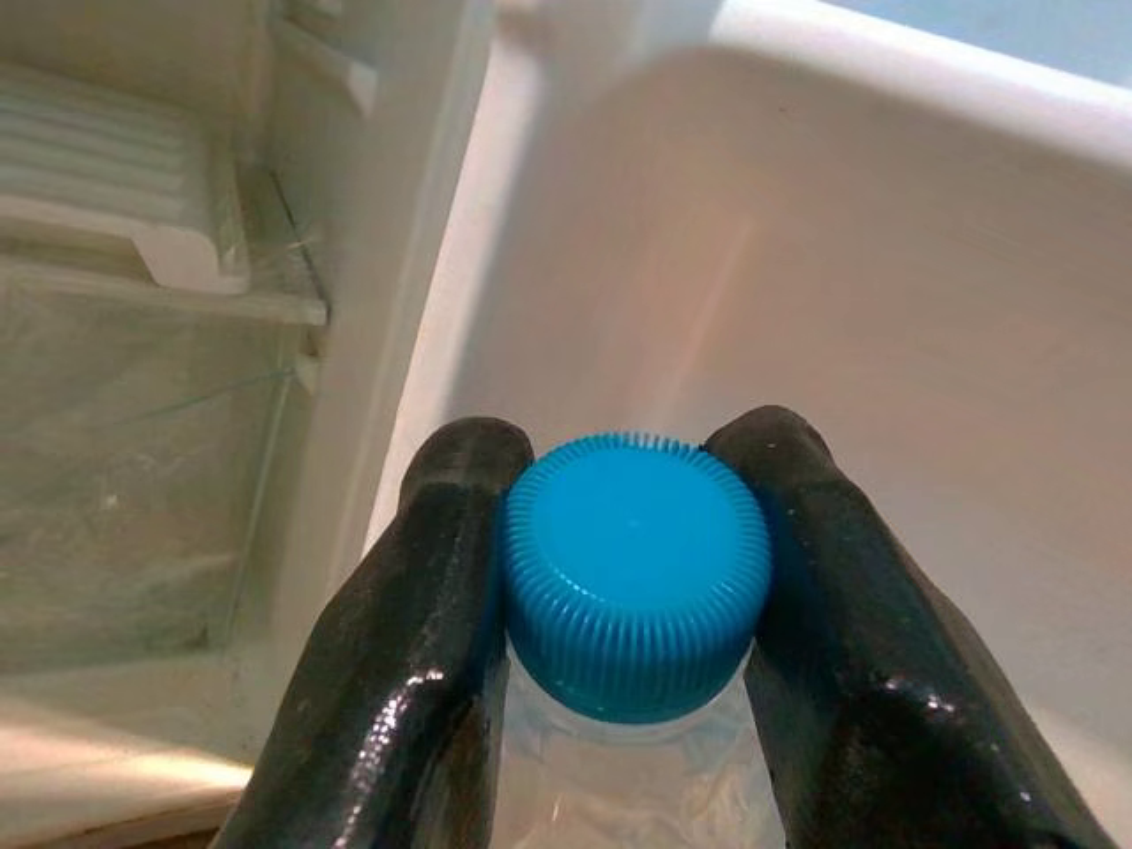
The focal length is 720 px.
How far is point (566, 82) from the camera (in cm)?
17.1
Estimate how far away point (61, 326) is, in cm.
28.0
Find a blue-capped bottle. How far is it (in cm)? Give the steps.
Pixel: (634, 547)
Opposite edges: (510, 641), (750, 641)
Size in pixels = 750 − 510 = 240 px
True size ≈ 2.4 cm
Distance = focal length × true size / size in pixels = 720 × 2.4 / 240 = 7.2 cm
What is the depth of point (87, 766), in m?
0.31
